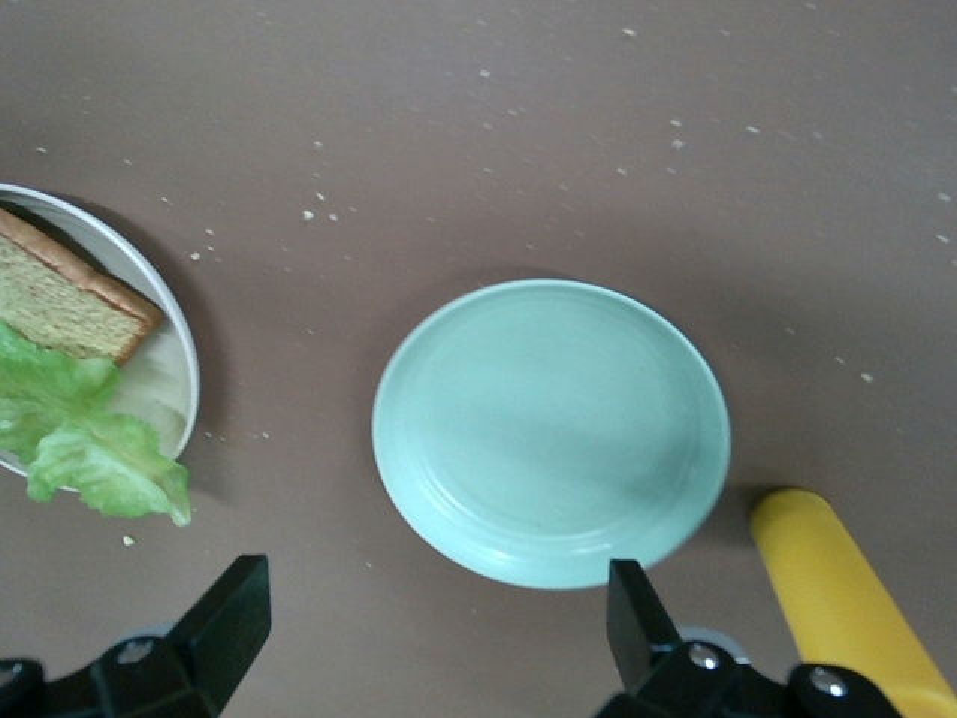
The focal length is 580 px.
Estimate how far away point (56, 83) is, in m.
0.308
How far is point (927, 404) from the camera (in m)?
0.312
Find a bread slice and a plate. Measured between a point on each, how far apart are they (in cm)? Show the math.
Bread slice: pixel (68, 307), depth ≈ 33.0 cm
Plate: pixel (554, 427), depth ≈ 34.4 cm
Offset across the image ≈ 29.0 cm
Depth offset = 34.4 - 33.0 = 1.4 cm
Total distance = √(offset across the image² + depth offset²) = √(29.0² + 1.4²) = 29.0 cm
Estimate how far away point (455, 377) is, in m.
0.336
